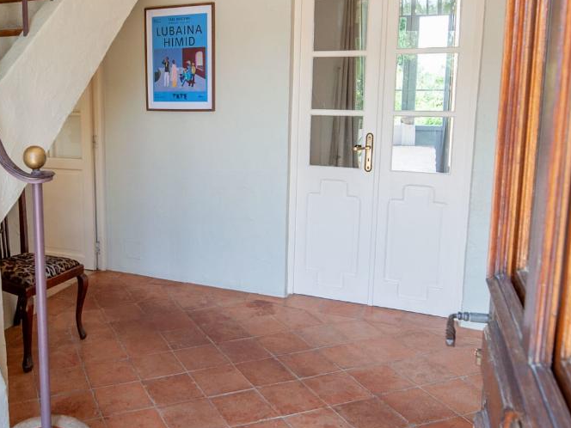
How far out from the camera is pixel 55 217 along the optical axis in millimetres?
4211

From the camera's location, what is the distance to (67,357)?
2.85 m

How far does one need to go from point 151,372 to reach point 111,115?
199cm

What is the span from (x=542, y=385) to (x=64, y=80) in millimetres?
2062

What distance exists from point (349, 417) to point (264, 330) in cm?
89

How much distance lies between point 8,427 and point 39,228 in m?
0.78

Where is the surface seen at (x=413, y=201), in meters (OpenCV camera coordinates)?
(0.74, -0.09, 3.66)

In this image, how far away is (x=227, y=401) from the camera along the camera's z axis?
2675 millimetres

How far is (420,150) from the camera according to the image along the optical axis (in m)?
3.60

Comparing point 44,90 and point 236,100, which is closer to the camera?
point 44,90

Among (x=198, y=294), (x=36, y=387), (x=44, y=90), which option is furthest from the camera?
(x=198, y=294)

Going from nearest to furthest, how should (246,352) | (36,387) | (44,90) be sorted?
(44,90) → (36,387) → (246,352)

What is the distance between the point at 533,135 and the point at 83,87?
74.9 inches

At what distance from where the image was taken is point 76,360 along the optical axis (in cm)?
283

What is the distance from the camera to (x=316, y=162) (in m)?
3.78

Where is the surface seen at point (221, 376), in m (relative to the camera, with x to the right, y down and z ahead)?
(-0.36, 0.83, 2.88)

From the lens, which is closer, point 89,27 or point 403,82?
point 89,27

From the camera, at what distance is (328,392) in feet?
9.40

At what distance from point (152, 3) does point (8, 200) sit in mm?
2304

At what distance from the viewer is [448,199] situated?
142 inches

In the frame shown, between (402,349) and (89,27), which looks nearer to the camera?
(89,27)

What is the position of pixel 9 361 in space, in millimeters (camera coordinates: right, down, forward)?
(-1459, 793, 2706)

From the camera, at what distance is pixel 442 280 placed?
375 centimetres
